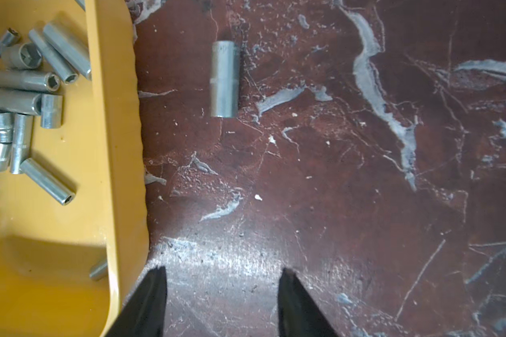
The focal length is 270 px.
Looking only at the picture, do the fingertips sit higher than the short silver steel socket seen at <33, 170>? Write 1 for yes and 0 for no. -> 0
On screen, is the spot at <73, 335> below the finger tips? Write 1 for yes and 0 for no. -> 1
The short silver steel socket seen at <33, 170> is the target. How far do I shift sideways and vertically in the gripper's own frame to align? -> left: 5.9in, then down: 1.4in
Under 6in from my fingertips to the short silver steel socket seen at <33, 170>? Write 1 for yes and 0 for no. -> 0
